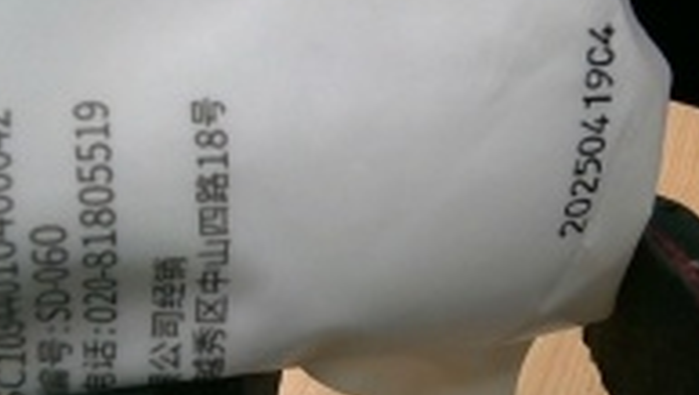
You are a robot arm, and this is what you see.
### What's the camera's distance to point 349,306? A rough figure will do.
Depth: 3in.

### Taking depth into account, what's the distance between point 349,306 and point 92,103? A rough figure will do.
About 1in apart.

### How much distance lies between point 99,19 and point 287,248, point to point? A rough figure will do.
About 1in apart.

